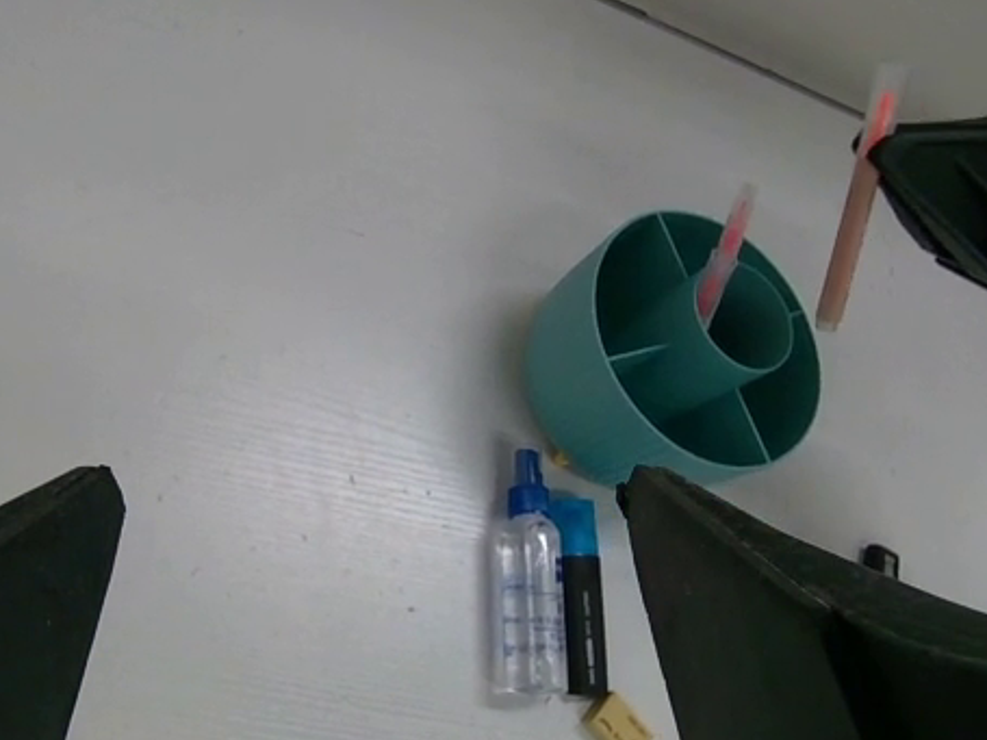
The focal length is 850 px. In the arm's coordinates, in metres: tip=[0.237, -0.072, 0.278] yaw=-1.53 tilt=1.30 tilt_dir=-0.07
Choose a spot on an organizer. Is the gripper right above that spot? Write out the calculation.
Organizer: at (675, 348)
Going straight down, the gripper lands at: (184, 640)
Error right in the image ≈ 0.216 m
Error up in the image ≈ 0.136 m
Image right, in the arm's axes = (cos(yaw), sin(yaw)) = (cos(-1.53), sin(-1.53)) = (0.041, -0.999)
Image up, in the arm's axes = (-sin(yaw), cos(yaw)) = (0.999, 0.041)
Move = error right × image right + error up × image up = 0.216 × (0.041, -0.999) + 0.136 × (0.999, 0.041) = (0.145, -0.210) m
New position = tip + move = (0.237, -0.072) + (0.145, -0.210) = (0.382, -0.282) m
Length of the move = √(0.145² + (-0.210)²) = 0.255 m
Lined up (within 0.02 m)? 0.255 ≥ 0.02, so no
